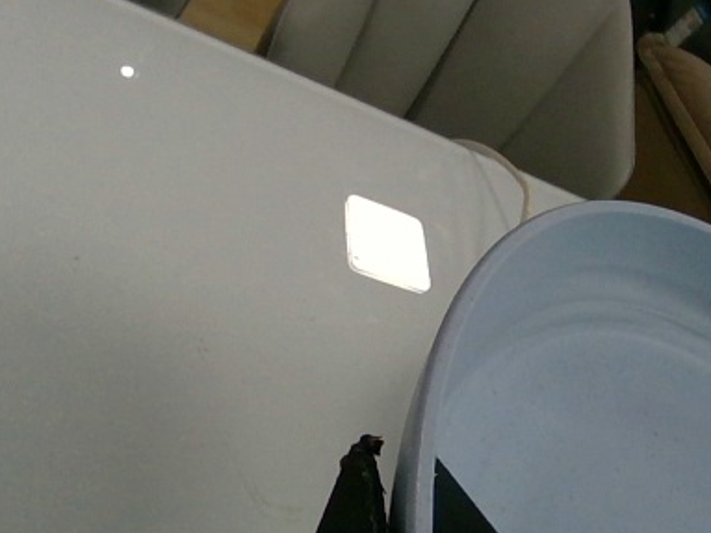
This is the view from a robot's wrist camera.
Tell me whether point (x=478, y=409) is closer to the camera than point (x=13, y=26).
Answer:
Yes
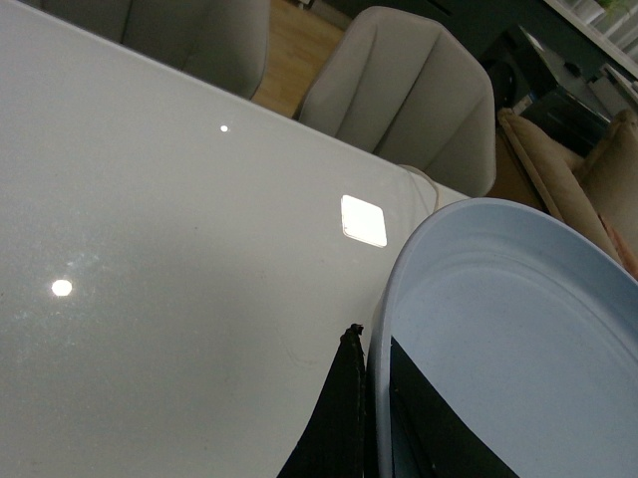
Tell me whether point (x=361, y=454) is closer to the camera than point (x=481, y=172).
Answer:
Yes
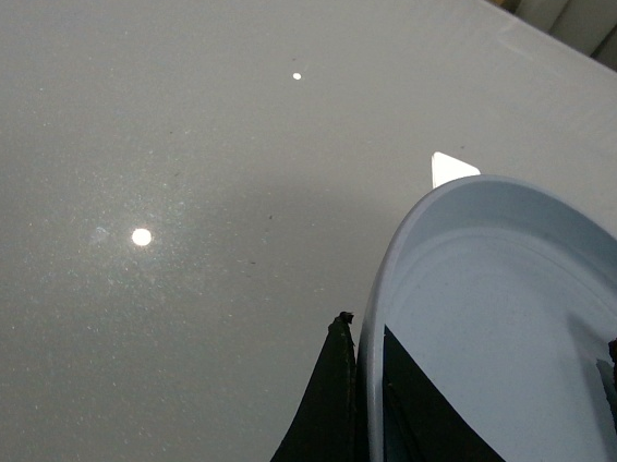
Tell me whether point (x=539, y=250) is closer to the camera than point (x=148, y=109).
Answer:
Yes
